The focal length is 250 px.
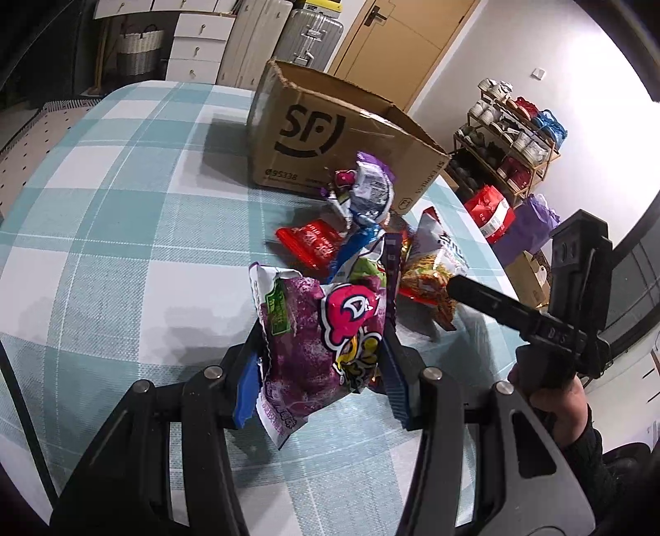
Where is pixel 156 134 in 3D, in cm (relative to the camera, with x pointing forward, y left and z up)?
(22.7, 19.7, 15.0)

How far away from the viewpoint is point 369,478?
115 mm

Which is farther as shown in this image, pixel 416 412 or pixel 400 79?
pixel 400 79

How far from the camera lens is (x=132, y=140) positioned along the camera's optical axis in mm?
206

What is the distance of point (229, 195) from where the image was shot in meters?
0.214

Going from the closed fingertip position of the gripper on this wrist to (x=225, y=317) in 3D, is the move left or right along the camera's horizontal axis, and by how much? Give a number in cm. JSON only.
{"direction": "left", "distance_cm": 6.1}

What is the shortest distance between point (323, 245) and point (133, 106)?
359 mm

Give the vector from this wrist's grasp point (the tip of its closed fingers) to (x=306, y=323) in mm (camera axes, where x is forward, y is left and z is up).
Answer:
(-36, 6, 11)

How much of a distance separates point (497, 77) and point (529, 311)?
91.01 inches

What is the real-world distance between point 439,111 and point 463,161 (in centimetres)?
78.1

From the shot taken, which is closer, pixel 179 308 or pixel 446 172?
pixel 179 308

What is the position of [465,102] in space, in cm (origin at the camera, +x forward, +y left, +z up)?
(165.2, -123.9, 137.4)

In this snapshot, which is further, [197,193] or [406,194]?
[406,194]

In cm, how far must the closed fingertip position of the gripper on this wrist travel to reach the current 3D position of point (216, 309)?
7.0

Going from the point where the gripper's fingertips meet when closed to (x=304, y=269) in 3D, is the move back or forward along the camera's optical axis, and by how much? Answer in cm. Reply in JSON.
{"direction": "forward", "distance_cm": 6.5}

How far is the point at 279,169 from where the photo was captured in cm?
22.1

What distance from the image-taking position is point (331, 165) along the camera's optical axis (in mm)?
229

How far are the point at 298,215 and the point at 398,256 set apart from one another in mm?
135

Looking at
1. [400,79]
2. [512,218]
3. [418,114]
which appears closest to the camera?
[512,218]

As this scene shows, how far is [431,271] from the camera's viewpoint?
19.4cm

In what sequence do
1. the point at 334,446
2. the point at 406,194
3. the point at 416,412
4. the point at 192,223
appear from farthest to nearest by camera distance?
the point at 406,194, the point at 192,223, the point at 334,446, the point at 416,412

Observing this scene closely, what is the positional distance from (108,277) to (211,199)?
111 mm

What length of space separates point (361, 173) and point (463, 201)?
1.647 m

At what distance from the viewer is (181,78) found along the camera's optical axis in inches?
42.92

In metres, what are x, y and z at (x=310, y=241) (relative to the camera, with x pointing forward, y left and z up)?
(0.186, 0.010, 0.014)

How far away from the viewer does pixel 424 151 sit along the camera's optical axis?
235mm

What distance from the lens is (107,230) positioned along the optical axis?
141 mm
